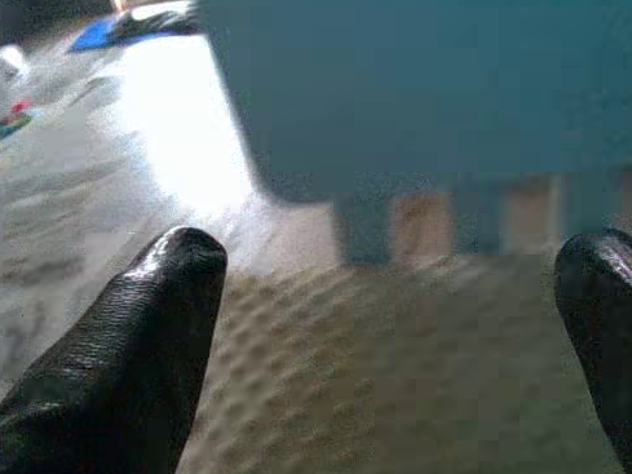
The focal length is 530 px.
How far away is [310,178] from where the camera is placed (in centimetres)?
39.0

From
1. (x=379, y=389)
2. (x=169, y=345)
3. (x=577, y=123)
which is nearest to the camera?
(x=169, y=345)

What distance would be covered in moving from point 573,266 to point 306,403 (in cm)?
24.5

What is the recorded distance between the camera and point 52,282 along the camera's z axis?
1.098m

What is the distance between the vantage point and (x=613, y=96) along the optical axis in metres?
0.356

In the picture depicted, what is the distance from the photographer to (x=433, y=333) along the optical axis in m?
0.335

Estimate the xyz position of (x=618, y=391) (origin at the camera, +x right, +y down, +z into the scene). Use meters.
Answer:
(0.046, 0.024, 0.078)

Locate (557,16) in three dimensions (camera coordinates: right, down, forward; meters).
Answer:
(0.157, -0.144, 0.330)

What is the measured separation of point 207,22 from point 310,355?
219 mm

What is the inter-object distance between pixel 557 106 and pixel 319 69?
0.554ft

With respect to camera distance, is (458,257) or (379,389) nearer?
(379,389)

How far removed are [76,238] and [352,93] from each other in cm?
101.0

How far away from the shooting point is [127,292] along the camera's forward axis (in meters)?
0.077

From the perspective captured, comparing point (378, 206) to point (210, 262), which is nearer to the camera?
point (210, 262)

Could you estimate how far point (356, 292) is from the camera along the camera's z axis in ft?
1.239

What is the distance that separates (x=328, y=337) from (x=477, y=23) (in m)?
0.225

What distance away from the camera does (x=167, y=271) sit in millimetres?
84

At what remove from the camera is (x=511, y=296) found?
0.349 m

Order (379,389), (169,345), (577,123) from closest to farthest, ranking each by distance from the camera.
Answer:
(169,345)
(379,389)
(577,123)

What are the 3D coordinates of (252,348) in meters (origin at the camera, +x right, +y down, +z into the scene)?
(-0.041, 0.074, 0.356)

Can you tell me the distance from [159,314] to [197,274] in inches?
0.65

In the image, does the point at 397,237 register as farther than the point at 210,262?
Yes

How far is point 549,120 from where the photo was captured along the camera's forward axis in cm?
36.6
